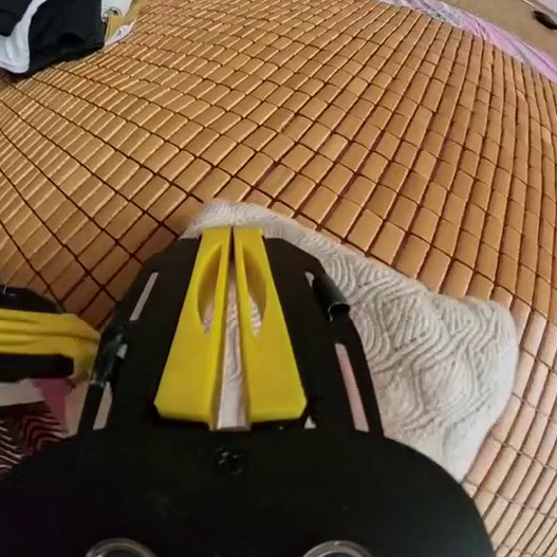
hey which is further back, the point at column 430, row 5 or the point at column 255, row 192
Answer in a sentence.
Of the point at column 430, row 5 and the point at column 255, row 192, the one sitting further away is the point at column 430, row 5.

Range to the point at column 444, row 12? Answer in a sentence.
The z-distance from the camera to the point at column 444, row 12 is 49.1 cm.

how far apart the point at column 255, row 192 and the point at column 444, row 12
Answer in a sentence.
The point at column 444, row 12 lies at a distance from the point at column 255, row 192 of about 75.4 cm.

